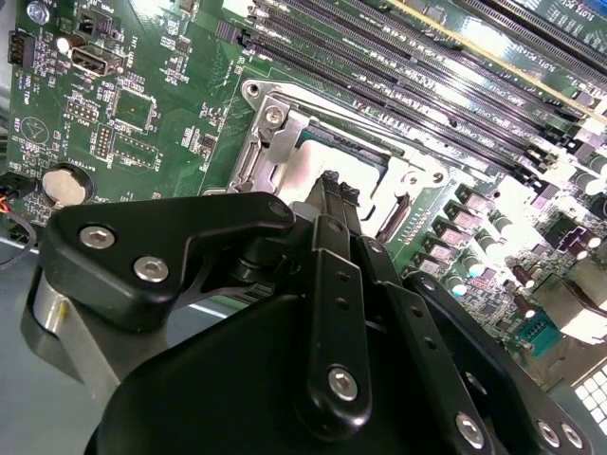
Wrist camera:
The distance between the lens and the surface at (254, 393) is 6cm.
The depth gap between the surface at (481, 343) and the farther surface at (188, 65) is 6cm.
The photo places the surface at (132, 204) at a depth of 8cm.
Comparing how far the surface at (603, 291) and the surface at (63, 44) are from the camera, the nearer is the surface at (63, 44).
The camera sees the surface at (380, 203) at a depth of 18cm.
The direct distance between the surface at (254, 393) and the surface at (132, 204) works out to 5cm.
